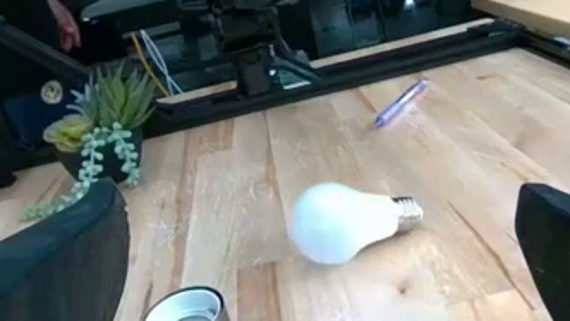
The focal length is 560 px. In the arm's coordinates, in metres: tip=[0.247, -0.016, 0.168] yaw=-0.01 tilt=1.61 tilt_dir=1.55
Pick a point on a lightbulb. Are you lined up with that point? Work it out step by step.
Lightbulb: pixel (347, 218)
Spot straight below the gripper: below the image
Offset right in the image: about 0.011 m
Offset up in the image: about 0.252 m
Image right, in the arm's axes = (cos(yaw), sin(yaw)) = (cos(-0.01), sin(-0.01)) = (1.000, -0.010)
Image up, in the arm's axes = (-sin(yaw), cos(yaw)) = (0.010, 1.000)
Move = offset right * image right + offset up * image up = 0.011 * (1.000, -0.010) + 0.252 * (0.010, 1.000) = (0.014, 0.252) m
New position = tip + move = (0.247, -0.016) + (0.014, 0.252) = (0.261, 0.236) m
Distance to move = sqrt(0.014^2 + 0.252^2) = 0.252 m
Lined up (within 0.02 m)? 0.252 >= 0.02, so no
